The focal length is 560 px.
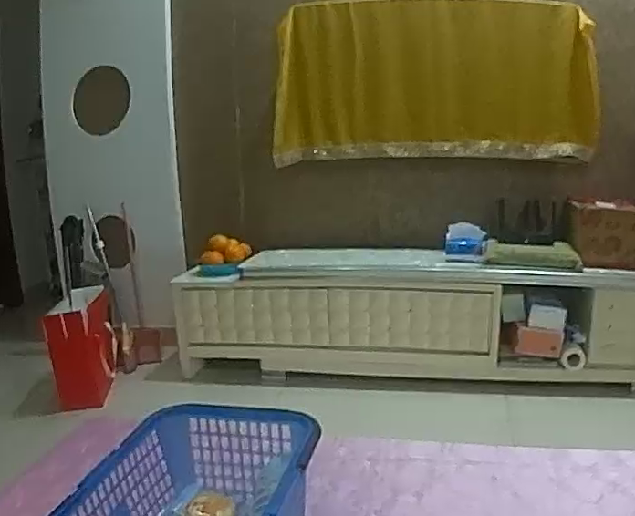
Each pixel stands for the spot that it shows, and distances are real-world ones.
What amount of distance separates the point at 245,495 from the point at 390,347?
135.3 cm

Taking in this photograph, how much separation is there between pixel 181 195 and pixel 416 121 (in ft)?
3.303

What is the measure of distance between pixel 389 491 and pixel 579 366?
4.534 feet

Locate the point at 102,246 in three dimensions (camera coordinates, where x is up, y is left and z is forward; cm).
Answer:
(8.0, 92.2, 229.7)

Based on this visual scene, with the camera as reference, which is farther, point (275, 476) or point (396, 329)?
point (396, 329)

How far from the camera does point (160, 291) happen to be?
2372 mm

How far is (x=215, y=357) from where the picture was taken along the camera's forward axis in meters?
2.000

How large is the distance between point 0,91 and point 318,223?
259.0 cm

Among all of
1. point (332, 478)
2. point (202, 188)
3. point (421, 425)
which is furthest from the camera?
point (202, 188)

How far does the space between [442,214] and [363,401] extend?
776 millimetres

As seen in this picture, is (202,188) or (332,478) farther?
(202,188)

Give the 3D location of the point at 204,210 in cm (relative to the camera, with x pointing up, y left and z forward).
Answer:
(20.9, 46.6, 230.2)

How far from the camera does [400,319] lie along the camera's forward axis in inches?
71.68

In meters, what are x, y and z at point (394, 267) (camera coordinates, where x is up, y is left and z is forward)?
(-0.029, -0.249, 1.805)

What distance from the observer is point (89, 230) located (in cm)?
229.8

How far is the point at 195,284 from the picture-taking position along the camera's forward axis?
1949mm

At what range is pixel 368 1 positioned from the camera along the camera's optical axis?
6.272ft

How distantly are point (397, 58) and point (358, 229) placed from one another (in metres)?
0.674

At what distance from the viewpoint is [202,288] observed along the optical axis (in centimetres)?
195.0

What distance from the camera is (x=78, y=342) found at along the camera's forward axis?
1764 mm

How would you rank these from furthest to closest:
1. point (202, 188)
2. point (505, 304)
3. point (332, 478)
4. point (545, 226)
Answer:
1. point (202, 188)
2. point (545, 226)
3. point (505, 304)
4. point (332, 478)

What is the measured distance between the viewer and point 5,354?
8.086ft

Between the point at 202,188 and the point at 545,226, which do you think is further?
the point at 202,188
